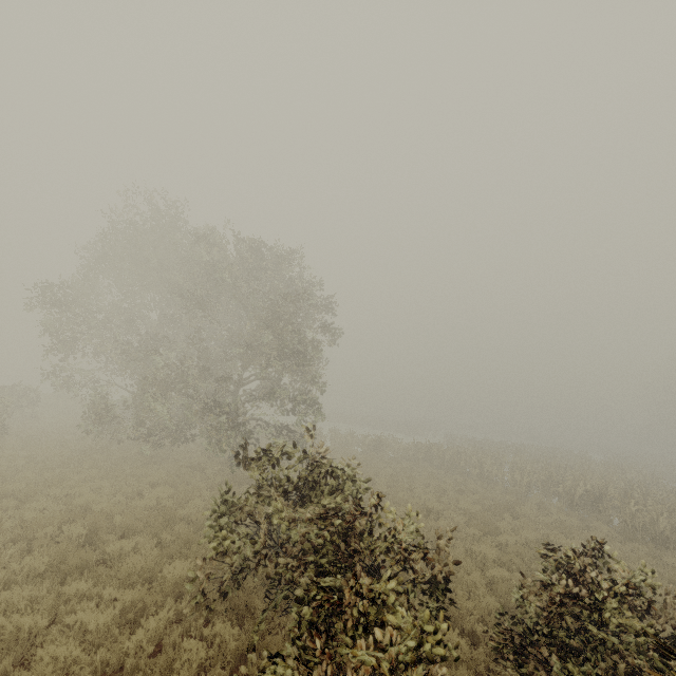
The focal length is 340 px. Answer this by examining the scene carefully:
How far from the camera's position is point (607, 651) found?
441 cm

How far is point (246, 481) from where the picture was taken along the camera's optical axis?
15977 millimetres

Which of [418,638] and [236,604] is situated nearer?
[418,638]

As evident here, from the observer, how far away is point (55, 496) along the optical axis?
11.5m

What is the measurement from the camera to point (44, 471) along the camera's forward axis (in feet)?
41.8

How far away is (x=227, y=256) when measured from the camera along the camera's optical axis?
669 inches

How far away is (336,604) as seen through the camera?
376 cm

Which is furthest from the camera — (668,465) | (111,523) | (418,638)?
(668,465)

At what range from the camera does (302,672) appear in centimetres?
362

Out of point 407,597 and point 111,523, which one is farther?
point 111,523

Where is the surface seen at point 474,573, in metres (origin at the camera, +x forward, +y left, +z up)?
(8.59, -3.47, -5.97)

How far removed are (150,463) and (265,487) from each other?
1360cm

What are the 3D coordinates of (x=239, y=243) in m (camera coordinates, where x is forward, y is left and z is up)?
(17.11, 5.00, 4.79)

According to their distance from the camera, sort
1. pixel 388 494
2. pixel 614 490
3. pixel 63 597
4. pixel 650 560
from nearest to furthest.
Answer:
1. pixel 63 597
2. pixel 650 560
3. pixel 388 494
4. pixel 614 490

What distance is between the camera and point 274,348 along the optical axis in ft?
55.5

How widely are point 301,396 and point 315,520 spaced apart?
9.91m

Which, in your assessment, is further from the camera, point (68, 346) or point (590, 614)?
point (68, 346)

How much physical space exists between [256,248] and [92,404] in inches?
531

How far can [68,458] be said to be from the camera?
14.8 metres

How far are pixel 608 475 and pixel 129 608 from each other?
26.6 metres

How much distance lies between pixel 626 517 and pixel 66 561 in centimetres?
1958
